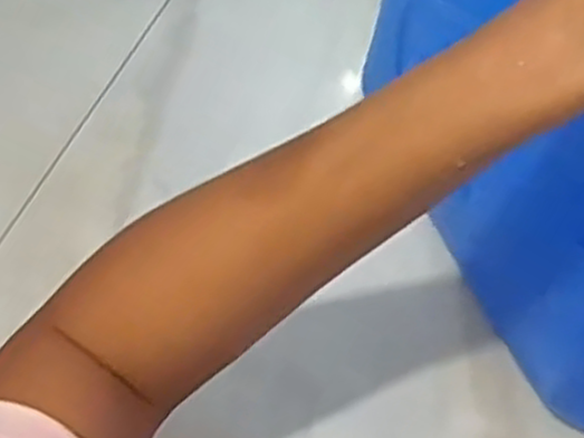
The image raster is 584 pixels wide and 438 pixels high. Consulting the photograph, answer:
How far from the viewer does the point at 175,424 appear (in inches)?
20.85

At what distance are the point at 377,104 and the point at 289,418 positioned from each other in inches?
12.46

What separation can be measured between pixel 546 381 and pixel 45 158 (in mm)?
382

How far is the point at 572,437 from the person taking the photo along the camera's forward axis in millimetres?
552

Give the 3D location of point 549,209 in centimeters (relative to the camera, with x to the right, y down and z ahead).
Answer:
(13.3, -0.5, 44.2)

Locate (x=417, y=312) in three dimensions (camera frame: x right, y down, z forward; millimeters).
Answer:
(85, 63, 585)

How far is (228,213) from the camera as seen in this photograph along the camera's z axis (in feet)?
0.98

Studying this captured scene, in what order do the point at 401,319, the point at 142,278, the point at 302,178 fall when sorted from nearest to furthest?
the point at 302,178 → the point at 142,278 → the point at 401,319

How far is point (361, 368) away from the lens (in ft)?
1.84

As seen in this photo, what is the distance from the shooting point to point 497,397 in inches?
22.10

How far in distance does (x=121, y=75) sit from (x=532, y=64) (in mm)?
472

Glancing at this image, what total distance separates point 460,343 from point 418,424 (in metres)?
0.06

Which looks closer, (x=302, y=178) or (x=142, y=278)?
(x=302, y=178)

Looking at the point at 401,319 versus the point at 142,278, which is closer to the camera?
the point at 142,278

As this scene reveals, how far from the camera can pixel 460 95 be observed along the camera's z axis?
254mm

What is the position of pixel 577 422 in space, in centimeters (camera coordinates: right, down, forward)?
(18.0, 12.8, 54.8)

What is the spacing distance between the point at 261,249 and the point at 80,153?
0.37m

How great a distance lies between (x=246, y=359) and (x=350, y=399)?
0.07m

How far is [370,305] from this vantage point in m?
0.58

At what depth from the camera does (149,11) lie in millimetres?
695

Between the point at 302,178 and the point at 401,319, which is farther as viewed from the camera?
the point at 401,319

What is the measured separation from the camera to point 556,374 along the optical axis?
53.6cm

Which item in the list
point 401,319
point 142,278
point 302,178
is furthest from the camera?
point 401,319
